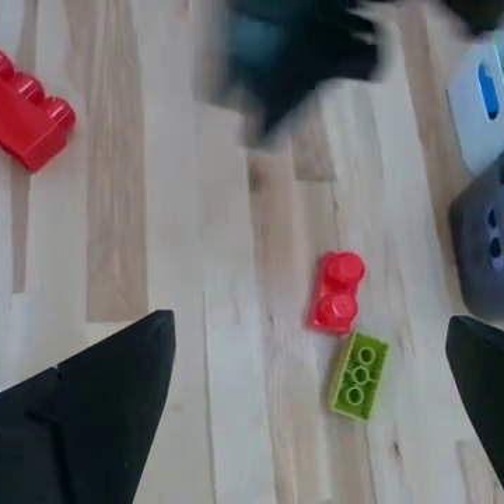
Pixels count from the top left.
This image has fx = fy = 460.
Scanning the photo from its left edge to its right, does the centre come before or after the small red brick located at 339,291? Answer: before
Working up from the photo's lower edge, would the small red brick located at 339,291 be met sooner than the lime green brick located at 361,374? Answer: no
